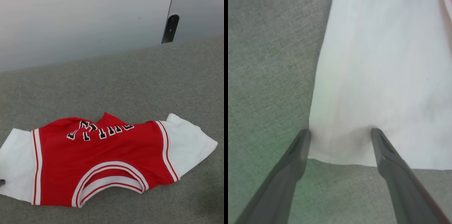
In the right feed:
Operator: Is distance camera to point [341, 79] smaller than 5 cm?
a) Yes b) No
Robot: b) No
